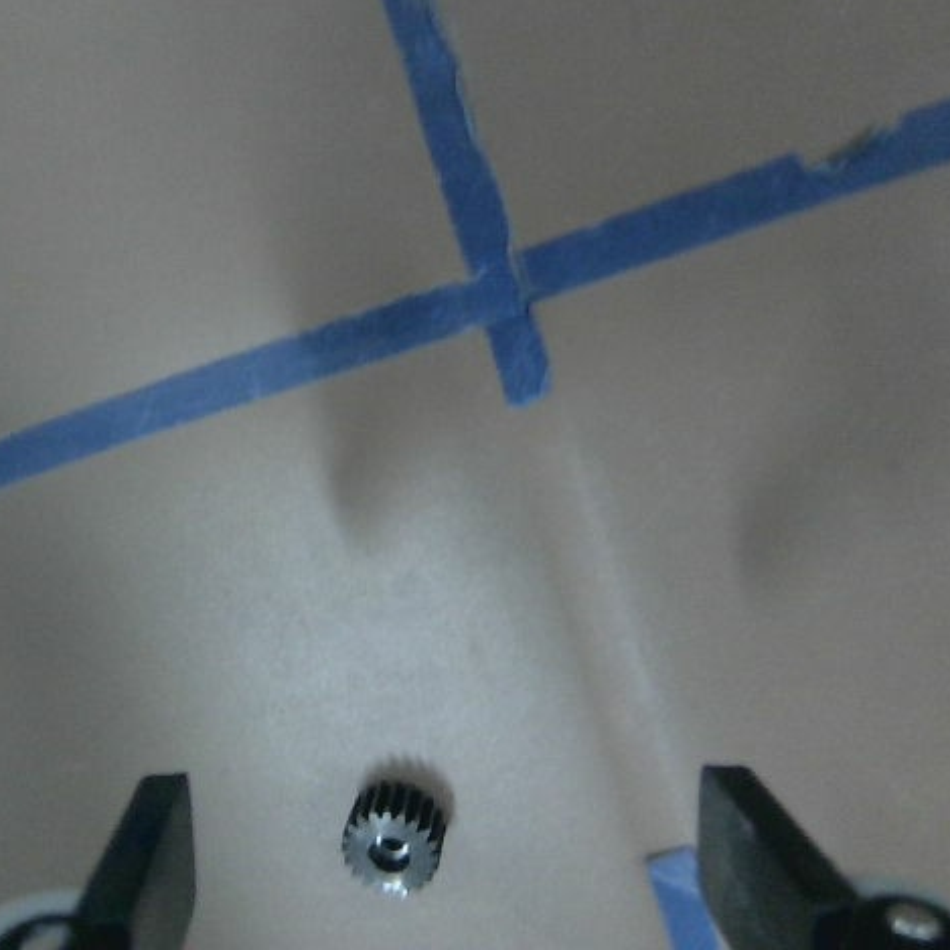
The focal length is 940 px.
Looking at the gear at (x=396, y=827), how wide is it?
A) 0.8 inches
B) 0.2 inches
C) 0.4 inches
A
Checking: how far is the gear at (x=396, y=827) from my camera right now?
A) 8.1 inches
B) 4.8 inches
A
